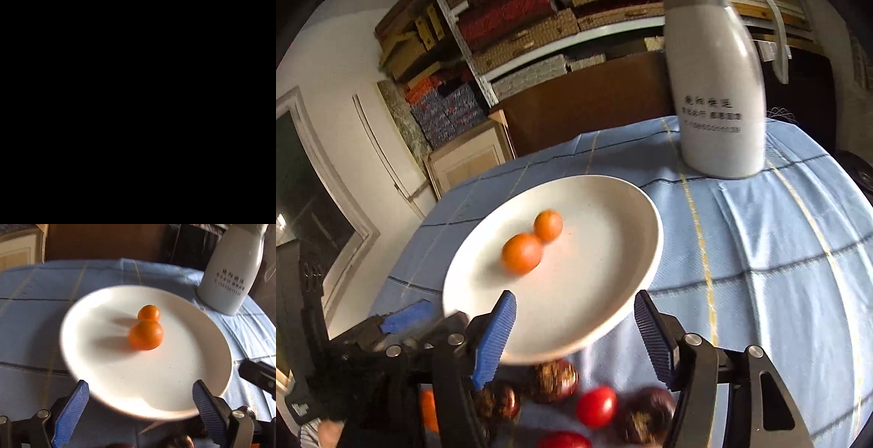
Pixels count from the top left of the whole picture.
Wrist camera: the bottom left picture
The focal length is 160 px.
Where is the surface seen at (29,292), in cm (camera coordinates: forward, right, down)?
(29.6, -25.4, -10.4)

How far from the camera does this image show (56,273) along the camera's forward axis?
375 mm

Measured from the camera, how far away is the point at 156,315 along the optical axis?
0.810 feet

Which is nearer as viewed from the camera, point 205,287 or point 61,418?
point 61,418

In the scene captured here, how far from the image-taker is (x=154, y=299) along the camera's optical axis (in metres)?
0.313

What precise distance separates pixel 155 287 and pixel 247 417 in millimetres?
381

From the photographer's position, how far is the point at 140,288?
31.1 cm

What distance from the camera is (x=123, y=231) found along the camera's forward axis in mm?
867

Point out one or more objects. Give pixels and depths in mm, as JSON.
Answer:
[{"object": "white jug", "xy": [232, 280], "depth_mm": 320}, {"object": "white plate", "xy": [168, 383], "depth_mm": 199}]

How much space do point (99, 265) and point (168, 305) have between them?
0.870ft

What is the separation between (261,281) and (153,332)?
1.576 meters

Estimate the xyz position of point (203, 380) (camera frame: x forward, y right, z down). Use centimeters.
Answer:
(20.7, 9.5, 6.4)

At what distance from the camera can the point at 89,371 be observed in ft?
0.586

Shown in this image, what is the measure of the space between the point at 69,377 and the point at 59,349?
50mm

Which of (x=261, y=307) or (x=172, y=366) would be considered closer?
(x=172, y=366)

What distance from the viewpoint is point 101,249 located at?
36.14 inches

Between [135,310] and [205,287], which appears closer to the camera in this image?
[135,310]

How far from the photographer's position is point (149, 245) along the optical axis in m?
0.959
